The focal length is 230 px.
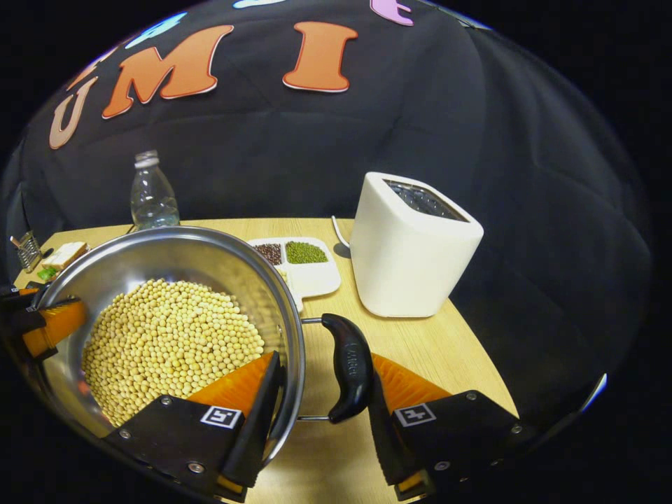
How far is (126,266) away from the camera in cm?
16.8

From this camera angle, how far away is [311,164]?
594 mm

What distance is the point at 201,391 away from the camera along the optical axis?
7.5 cm

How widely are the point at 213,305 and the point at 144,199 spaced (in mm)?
192

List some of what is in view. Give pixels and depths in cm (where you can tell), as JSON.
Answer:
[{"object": "pot", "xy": [180, 234], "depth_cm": 18.8}, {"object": "white toaster", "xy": [411, 245]}]

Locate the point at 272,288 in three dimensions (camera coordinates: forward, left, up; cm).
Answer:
(15.5, 4.5, -2.9)

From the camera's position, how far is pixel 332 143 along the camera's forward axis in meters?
0.559

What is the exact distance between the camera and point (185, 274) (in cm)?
20.7

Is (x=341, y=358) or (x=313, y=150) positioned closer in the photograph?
(x=341, y=358)

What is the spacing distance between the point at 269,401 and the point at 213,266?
0.163 m

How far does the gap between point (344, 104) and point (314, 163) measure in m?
0.216

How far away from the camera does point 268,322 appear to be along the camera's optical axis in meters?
0.174

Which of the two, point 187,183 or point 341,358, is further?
point 187,183

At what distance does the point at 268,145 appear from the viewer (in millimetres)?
527

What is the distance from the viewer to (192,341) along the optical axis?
0.516ft

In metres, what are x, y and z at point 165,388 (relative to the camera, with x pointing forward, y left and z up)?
(0.111, 0.138, -0.129)

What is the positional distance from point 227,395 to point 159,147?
712mm
